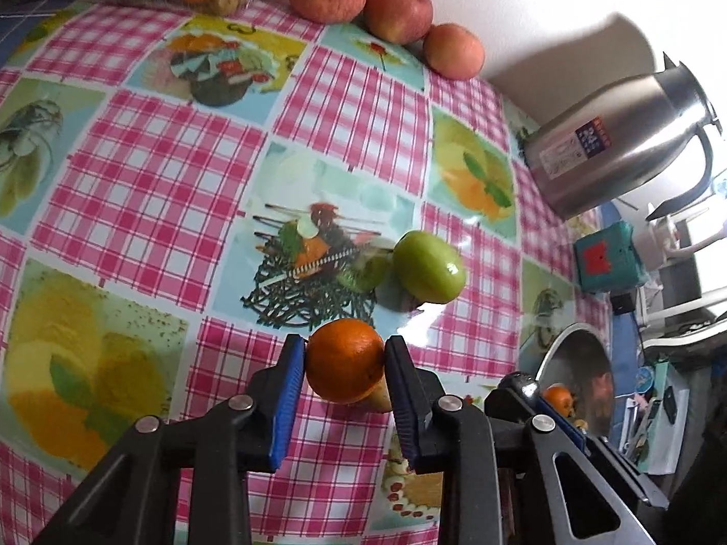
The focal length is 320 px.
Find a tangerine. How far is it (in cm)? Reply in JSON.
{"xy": [345, 359], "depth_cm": 11.5}
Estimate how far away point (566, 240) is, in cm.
32.0
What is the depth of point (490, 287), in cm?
23.8
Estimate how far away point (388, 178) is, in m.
0.223
